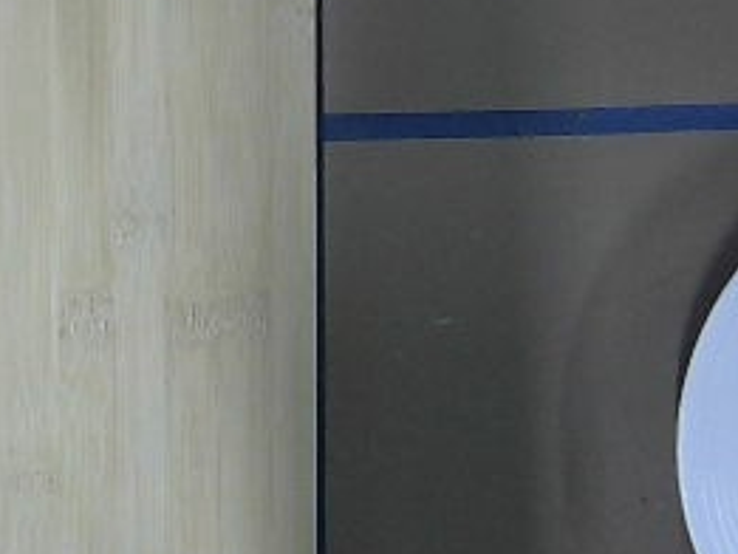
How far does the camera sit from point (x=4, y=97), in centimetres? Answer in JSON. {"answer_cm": 45.0}
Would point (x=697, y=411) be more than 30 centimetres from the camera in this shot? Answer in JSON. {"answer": true}
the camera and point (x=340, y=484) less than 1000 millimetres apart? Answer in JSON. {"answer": true}
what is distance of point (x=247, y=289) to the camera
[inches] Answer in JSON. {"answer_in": 18.7}
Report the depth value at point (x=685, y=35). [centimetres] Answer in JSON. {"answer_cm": 49.3}
